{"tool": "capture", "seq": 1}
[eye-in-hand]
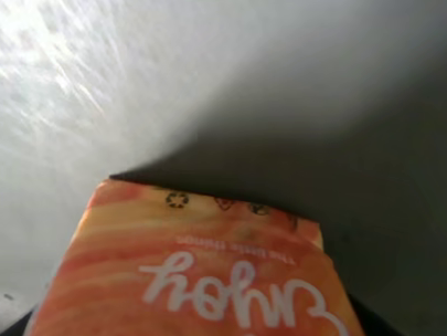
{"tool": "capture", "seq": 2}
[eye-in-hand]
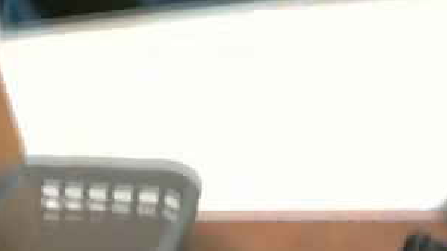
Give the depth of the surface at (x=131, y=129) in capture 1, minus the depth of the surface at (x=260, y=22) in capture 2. -68.7 centimetres
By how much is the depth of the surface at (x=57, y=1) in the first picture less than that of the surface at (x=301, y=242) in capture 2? 78.1 centimetres
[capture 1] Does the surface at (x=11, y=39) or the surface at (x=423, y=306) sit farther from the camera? the surface at (x=423, y=306)
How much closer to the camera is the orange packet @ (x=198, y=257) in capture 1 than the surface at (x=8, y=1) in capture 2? 73.3 centimetres
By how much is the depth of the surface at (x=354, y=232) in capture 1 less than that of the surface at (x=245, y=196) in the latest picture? 83.4 centimetres
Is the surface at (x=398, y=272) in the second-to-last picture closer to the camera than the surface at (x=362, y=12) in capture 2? yes
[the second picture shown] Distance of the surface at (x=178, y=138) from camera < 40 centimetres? no
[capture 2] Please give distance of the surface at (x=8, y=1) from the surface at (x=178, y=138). roughly 39.3 centimetres
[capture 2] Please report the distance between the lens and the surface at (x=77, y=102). roughly 86.3 centimetres
